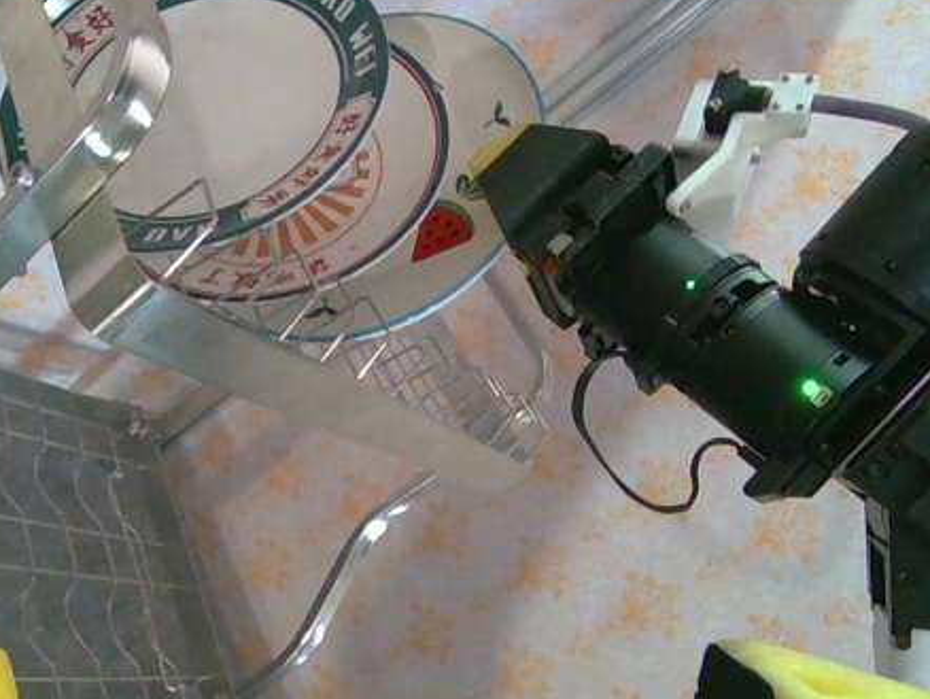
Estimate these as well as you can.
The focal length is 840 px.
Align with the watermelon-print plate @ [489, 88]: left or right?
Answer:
right
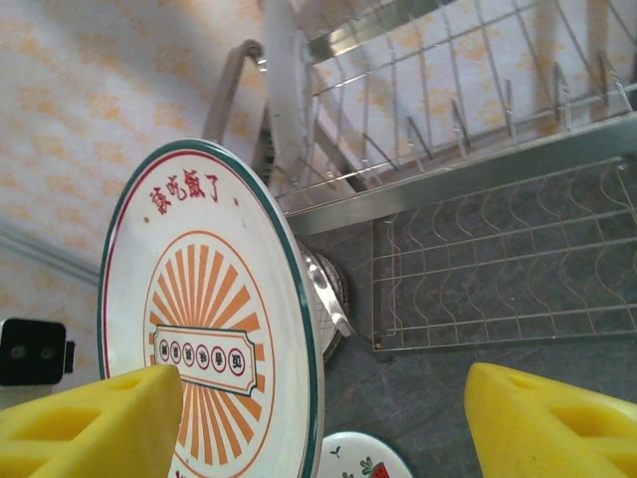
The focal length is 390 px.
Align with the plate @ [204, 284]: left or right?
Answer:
left
